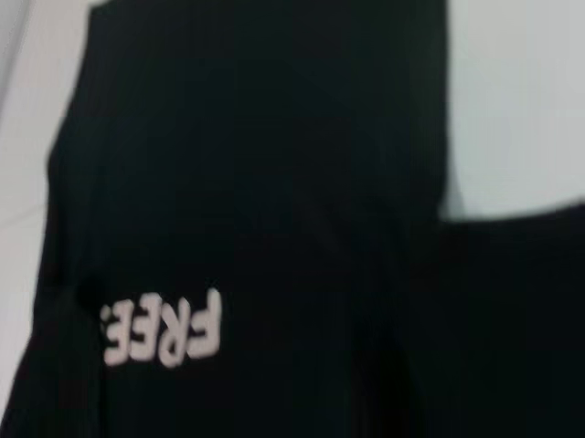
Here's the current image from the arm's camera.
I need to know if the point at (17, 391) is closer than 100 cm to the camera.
Yep
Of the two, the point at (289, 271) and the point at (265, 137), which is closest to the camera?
The point at (289, 271)
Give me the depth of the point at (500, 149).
30.0 cm
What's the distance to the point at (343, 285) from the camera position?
33.7 cm
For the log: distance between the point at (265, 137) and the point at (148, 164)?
16.5 cm
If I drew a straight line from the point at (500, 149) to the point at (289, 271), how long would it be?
15.4 cm
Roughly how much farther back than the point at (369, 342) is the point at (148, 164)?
23.6 cm
